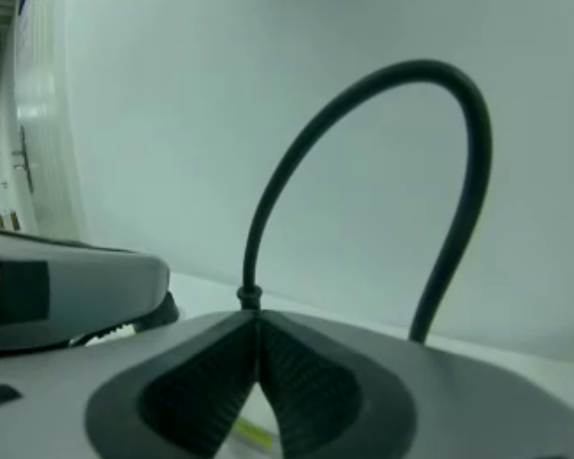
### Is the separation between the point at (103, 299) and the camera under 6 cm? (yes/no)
no

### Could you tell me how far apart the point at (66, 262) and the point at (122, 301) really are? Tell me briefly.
Estimated: 3.0 cm.

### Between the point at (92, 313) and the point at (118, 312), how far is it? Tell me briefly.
Approximately 1.2 cm.

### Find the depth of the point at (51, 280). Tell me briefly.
6.8 cm.

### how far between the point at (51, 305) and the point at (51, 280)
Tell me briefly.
approx 0.8 cm

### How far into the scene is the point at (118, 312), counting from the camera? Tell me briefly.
Roughly 9.4 cm from the viewpoint.

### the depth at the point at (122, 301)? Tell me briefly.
Somewhere near 9.6 cm.

